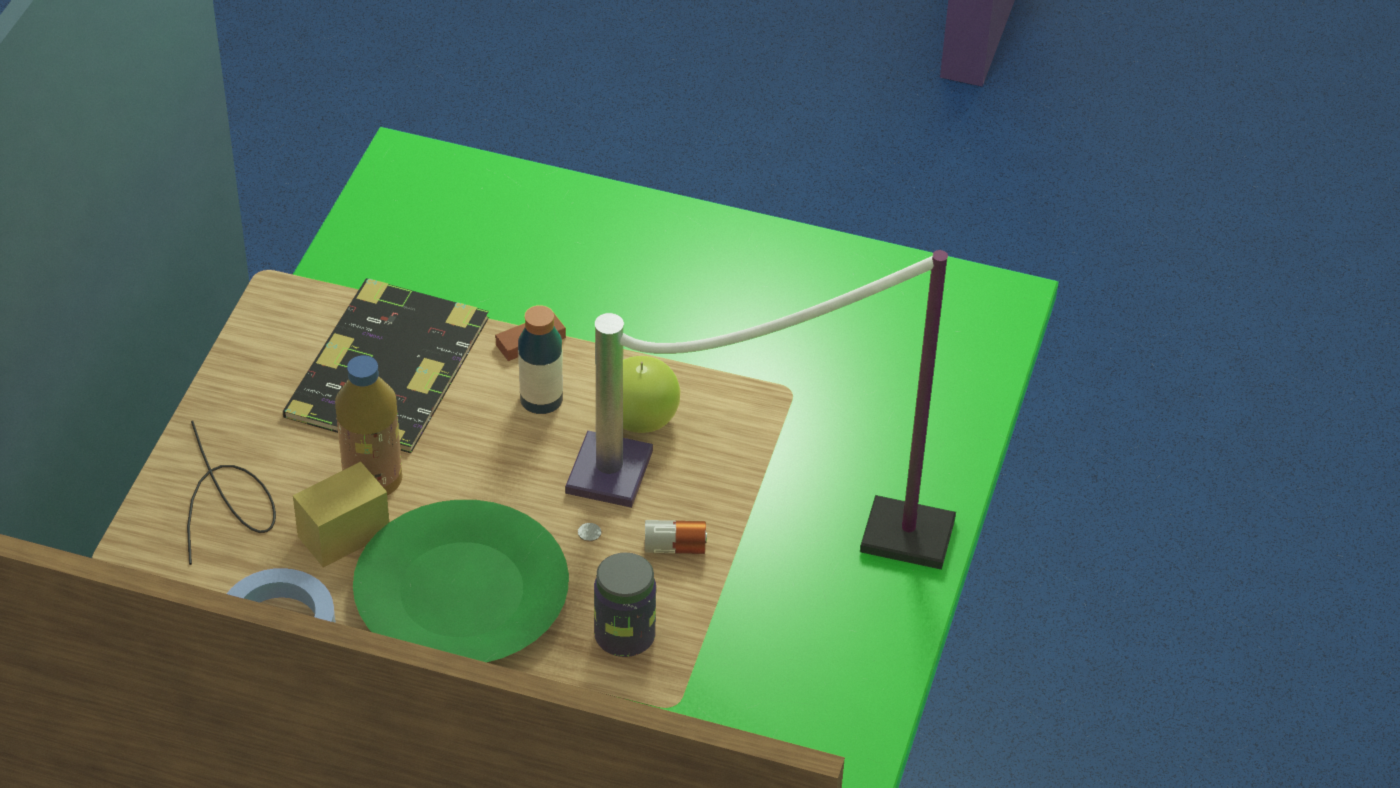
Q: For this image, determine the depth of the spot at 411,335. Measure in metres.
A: about 3.04 m
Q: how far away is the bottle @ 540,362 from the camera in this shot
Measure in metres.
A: about 2.93 m
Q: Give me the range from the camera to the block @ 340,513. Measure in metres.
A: about 2.80 m
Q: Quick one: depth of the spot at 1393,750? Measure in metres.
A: about 3.85 m
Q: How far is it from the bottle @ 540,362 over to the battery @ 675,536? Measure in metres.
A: about 0.24 m
